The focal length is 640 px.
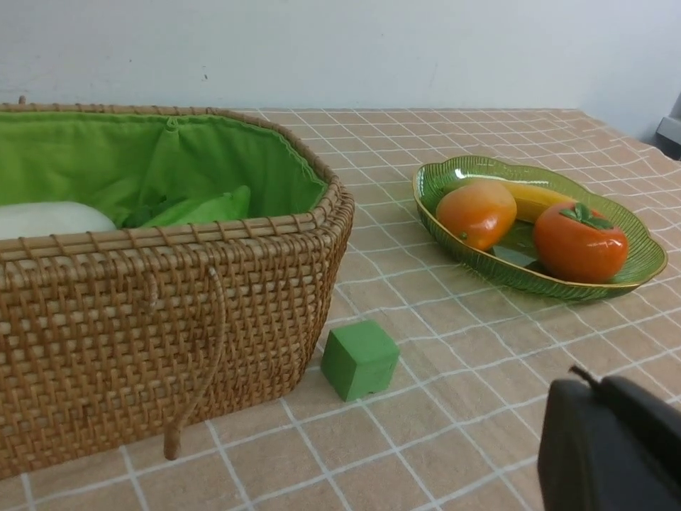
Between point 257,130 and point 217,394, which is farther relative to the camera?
point 257,130

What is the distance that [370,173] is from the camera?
2.340 feet

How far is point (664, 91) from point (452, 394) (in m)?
1.06

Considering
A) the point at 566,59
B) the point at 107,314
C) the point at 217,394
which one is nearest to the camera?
the point at 107,314

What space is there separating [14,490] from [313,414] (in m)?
0.16

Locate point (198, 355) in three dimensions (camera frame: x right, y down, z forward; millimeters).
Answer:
(-74, 52, 333)

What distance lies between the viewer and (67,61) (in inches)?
26.83

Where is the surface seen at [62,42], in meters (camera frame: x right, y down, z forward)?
(-0.288, -0.220, 0.670)

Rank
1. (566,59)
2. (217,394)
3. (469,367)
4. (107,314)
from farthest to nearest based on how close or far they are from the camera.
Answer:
(566,59) > (469,367) > (217,394) > (107,314)

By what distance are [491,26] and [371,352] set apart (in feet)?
2.29

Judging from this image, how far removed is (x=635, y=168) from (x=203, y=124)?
0.71m

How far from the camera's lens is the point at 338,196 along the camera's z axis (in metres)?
0.38

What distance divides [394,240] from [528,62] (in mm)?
575

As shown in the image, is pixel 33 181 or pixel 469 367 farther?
pixel 469 367

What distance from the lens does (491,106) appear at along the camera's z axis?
40.59 inches

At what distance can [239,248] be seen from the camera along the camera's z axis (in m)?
0.31

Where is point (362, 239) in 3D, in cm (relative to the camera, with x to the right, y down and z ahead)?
(2.0, -1.5, 58.4)

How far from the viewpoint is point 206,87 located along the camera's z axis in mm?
771

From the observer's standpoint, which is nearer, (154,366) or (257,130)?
(154,366)

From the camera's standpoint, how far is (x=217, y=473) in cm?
34.0

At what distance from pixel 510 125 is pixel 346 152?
0.34 meters

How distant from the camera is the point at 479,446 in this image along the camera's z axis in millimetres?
397

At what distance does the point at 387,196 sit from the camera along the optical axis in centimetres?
67.4
